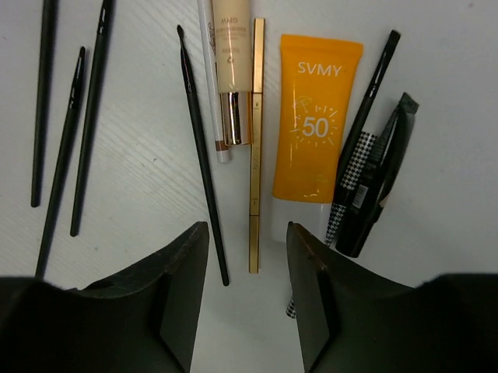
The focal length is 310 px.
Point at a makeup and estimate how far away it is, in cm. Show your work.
Pixel: (232, 13)
Edges: (217, 72), (251, 71)
Apparent size = sqrt((251 - 217)^2 + (72 - 71)^2) = 34 px
Physical size: about 1.8 cm
Depth = focal length * physical size / apparent size = 310 * 1.8 / 34 = 16.4 cm
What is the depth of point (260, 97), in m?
0.173
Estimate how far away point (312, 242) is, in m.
0.110
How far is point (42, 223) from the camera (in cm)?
19.9
